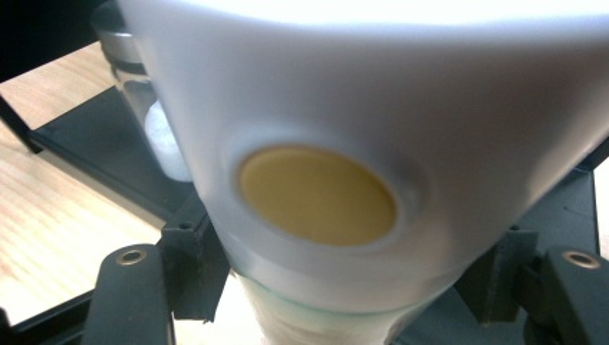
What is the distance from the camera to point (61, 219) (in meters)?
0.197

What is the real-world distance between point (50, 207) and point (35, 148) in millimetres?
60

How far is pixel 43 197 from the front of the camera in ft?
0.678

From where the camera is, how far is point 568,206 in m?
0.233

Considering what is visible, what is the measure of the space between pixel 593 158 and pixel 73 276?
14.95 inches

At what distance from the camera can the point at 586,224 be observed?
0.222m

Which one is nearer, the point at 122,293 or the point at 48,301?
the point at 122,293

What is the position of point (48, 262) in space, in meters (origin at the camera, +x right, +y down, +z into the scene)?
(-0.147, 0.052, 0.179)

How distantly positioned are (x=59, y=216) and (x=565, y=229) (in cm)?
34.2

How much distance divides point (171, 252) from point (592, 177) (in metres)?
0.322

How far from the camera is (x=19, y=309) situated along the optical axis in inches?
6.37

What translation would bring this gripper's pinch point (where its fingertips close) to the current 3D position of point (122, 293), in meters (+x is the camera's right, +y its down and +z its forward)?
(-0.041, 0.015, -0.057)

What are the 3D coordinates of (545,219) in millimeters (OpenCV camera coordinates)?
(175, 34, 225)

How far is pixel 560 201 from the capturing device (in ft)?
0.772

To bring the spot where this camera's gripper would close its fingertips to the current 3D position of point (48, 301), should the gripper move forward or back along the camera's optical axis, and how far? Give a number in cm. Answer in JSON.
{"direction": "forward", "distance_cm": 5.2}

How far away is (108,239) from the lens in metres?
0.188

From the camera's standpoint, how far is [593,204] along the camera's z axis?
0.234 metres

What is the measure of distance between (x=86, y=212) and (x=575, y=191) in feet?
1.164

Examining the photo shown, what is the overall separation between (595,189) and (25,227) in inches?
16.03

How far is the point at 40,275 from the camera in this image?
0.174 metres

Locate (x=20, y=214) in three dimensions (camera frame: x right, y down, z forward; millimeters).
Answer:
(-181, 27, 199)
